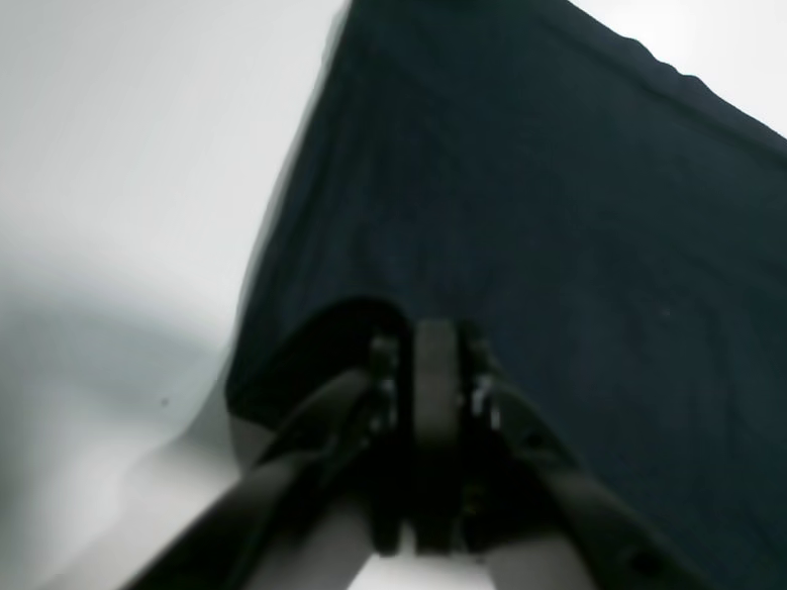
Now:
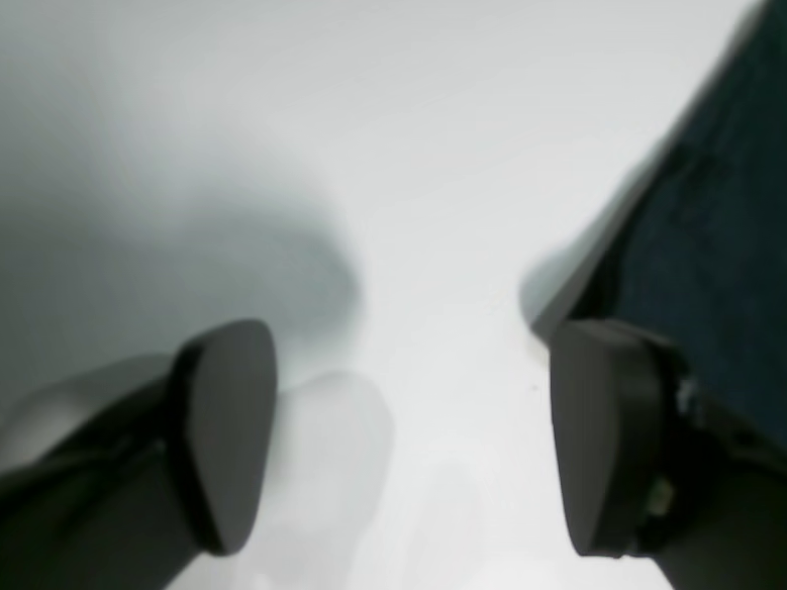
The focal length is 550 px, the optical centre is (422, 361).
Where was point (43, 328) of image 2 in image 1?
out of view
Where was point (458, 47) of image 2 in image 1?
[28, 101]
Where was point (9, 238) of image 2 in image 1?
out of view
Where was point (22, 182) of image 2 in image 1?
out of view
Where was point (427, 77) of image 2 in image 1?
out of view
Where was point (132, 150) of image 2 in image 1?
out of view
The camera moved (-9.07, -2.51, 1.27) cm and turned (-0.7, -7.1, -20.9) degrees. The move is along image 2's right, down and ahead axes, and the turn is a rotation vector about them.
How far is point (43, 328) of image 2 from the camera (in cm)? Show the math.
In image 1: out of view, so can't triangulate
Depth by eye ≈ 13.9 cm
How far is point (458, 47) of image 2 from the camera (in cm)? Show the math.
In image 1: (28, 101)
Lens distortion: small
Without the rotation = (28, 101) rotated by (0.7, 7.1, 20.9) degrees = (229, 5)
Disparity in x = 229 - 458 = -229 px
Pixels from centre = 229 - 422 = -193 px
Depth = (focal length × move right - pixels from centre × move ahead) / disparity = (550 × (-9.07) - (-193) × 1.27) / (-229) = (-4988.5 - (-245.11)) / (-229) = -4743.39 / (-229) = 20.7 cm
